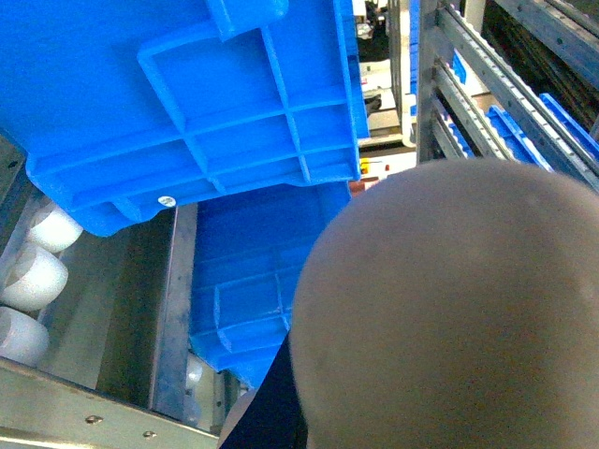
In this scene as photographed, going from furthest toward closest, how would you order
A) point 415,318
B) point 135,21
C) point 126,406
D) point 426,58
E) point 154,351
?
point 426,58 → point 154,351 → point 126,406 → point 135,21 → point 415,318

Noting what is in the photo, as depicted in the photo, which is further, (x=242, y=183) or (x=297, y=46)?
(x=242, y=183)

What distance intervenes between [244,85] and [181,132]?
0.115 ft

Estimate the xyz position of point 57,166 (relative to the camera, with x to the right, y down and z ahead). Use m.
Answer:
(-0.118, -0.031, 0.174)

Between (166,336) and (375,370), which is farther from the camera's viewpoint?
(166,336)

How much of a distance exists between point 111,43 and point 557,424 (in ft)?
0.57

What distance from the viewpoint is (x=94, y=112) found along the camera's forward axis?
16.4 cm

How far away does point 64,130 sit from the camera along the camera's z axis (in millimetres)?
169

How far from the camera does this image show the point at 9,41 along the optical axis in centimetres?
14.1

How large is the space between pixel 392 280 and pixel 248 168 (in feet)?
0.48

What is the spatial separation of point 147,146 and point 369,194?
128 millimetres

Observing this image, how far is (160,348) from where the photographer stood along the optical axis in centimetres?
22.8

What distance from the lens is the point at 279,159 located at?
0.18 meters

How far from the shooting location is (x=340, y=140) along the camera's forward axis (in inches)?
7.22

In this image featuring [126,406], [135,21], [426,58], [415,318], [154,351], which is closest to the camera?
[415,318]

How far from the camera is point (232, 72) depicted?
0.15m

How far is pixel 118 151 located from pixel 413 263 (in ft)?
0.51

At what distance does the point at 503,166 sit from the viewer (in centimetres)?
7.1

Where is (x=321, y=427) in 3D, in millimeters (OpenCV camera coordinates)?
(2, 35, 68)

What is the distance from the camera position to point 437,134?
106.8 cm

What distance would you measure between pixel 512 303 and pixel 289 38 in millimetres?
131

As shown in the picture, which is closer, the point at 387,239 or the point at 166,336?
the point at 387,239

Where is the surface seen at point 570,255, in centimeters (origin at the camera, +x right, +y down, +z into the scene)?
(4.1, 0.4, 5.8)
